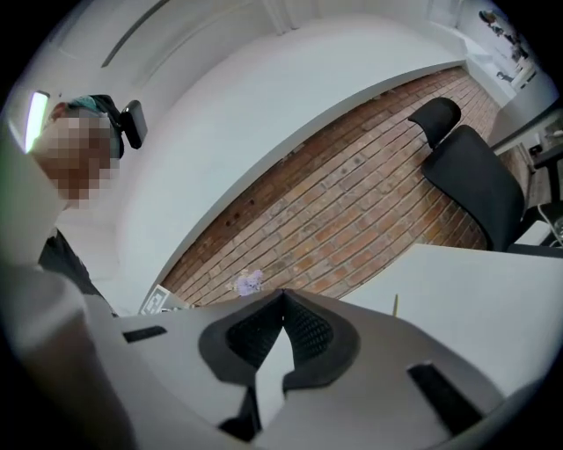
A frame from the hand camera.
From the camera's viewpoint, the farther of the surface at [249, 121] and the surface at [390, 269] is the surface at [249, 121].
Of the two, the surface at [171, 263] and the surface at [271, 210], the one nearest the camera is the surface at [271, 210].
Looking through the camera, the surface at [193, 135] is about 29 in away.
